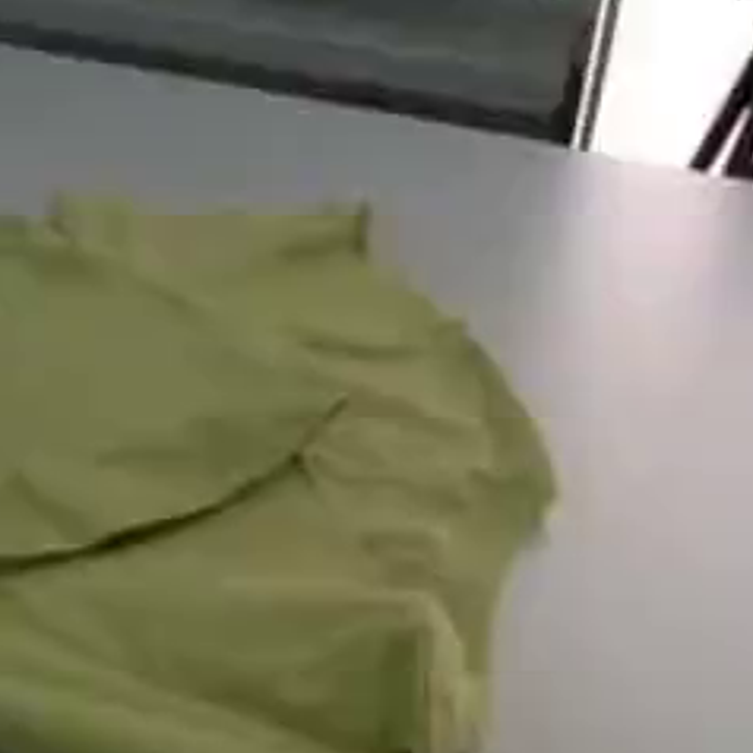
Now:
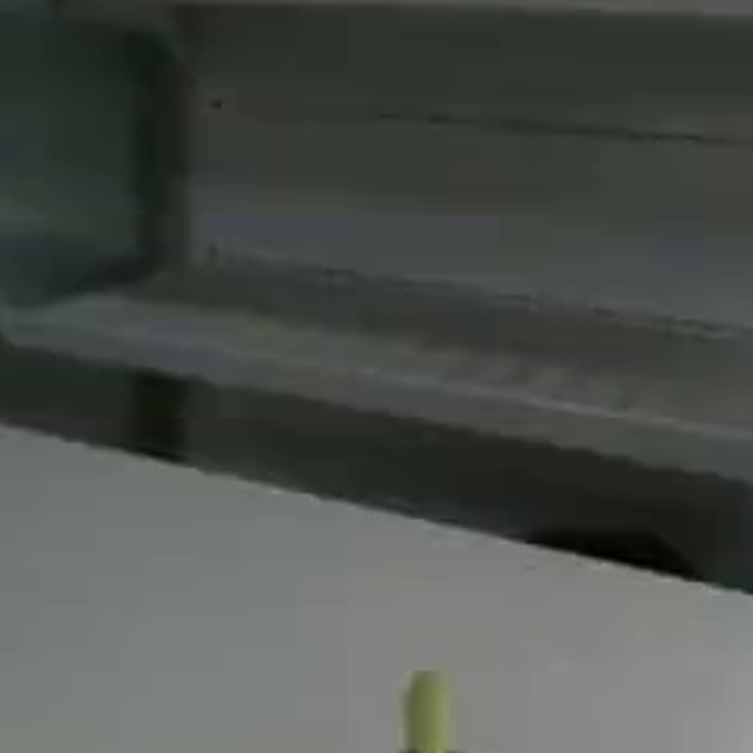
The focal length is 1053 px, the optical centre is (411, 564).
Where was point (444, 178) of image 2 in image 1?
out of view
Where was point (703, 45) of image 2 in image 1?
out of view
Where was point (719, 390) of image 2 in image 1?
[481, 34]
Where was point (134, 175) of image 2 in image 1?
out of view
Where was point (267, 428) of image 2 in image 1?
hidden
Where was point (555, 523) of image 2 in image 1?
hidden
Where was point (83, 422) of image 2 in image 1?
out of view
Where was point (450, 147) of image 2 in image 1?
out of view
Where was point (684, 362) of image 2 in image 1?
[451, 11]
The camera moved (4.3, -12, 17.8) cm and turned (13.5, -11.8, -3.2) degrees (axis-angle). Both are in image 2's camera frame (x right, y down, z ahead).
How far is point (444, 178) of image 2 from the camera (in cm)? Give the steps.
In image 1: out of view, so can't triangulate
Estimated depth ≈ 128.4 cm
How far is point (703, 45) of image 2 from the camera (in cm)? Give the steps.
In image 1: out of view, so can't triangulate
Estimated depth ≈ 111.8 cm
